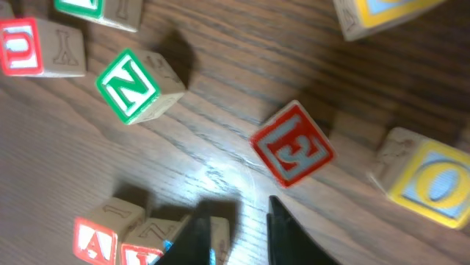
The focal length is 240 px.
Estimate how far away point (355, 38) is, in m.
0.116
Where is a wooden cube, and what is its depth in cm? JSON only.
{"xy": [421, 168], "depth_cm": 9.6}
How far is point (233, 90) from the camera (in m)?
0.139
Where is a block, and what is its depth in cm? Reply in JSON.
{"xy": [292, 147], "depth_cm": 10.6}
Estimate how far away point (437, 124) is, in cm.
11.8
